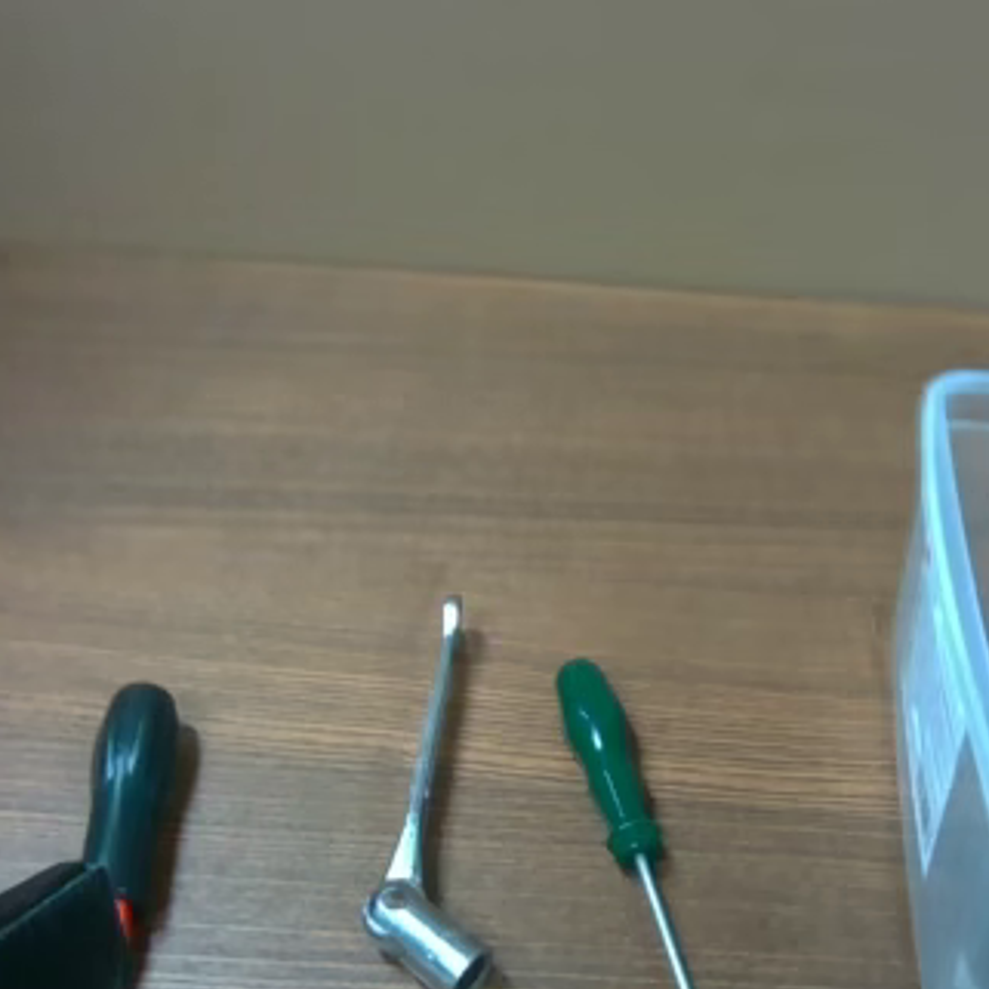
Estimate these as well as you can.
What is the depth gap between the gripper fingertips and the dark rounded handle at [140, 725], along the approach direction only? Projected onto the approach axis, the distance from the fingertips to the dark rounded handle at [140, 725] comes to 16.3 cm.
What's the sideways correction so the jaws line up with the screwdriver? Taken left-right from the claw, the screwdriver is located 0.4 cm left.
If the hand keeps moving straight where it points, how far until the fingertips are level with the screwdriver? The along-axis distance from the fingertips to the screwdriver works out to 18.8 cm.
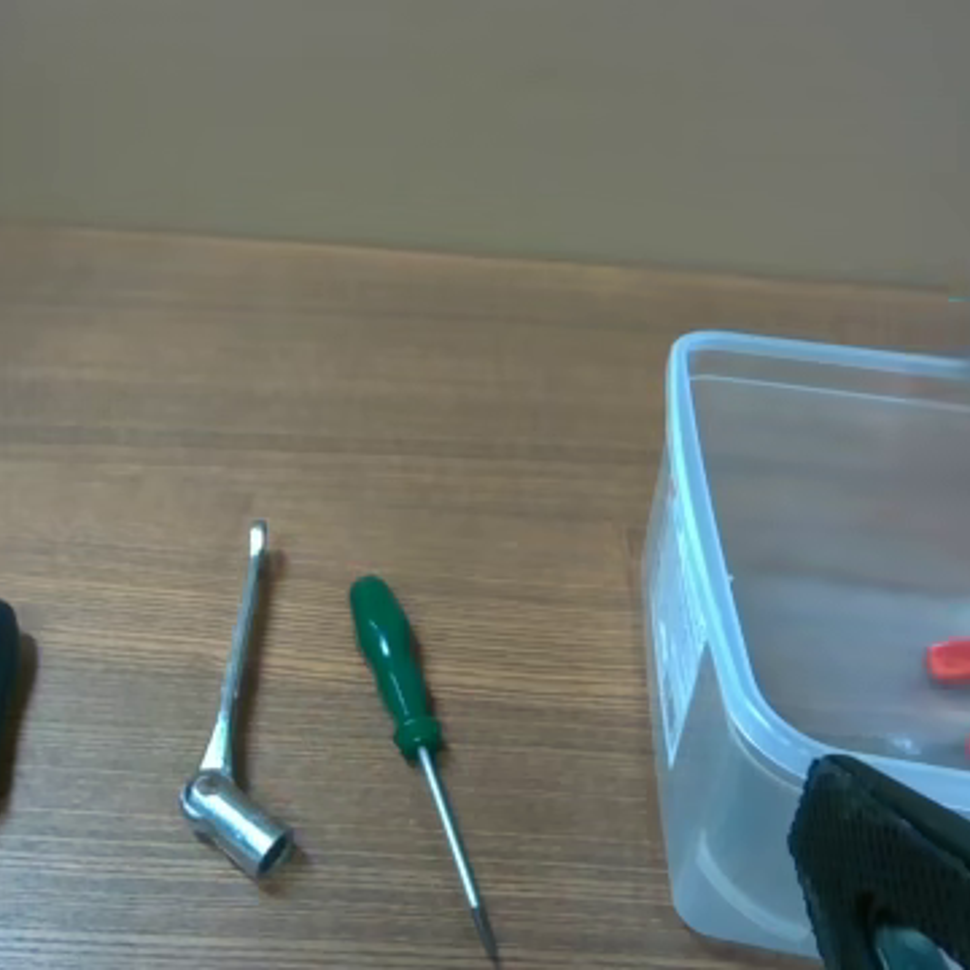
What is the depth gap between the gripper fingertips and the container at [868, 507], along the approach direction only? Projected onto the approach axis, the distance from the fingertips to the container comes to 22.3 cm.
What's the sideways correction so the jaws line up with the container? Taken left-right from the claw, the container is located 18.2 cm right.
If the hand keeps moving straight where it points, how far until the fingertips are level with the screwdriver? The along-axis distance from the fingertips to the screwdriver works out to 18.8 cm.
